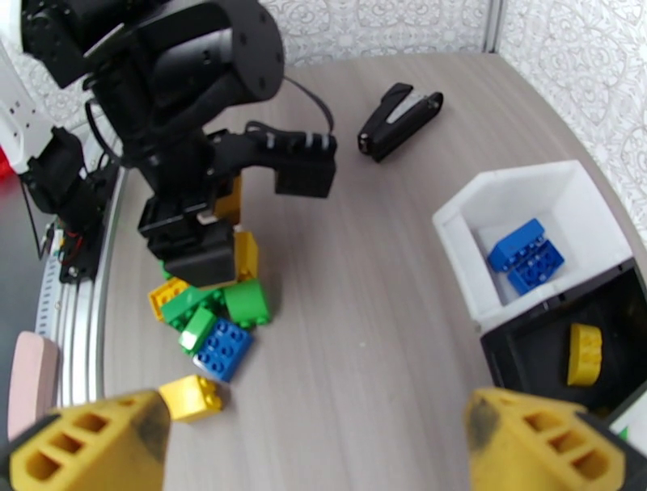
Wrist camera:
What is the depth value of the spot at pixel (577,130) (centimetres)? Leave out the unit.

41.9

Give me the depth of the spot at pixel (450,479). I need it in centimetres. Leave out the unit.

21.1

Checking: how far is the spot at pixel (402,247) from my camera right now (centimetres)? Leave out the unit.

32.8

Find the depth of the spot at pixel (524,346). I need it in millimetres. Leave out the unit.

258

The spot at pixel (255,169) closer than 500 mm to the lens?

yes

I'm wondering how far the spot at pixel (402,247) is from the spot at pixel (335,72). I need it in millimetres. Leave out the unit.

341

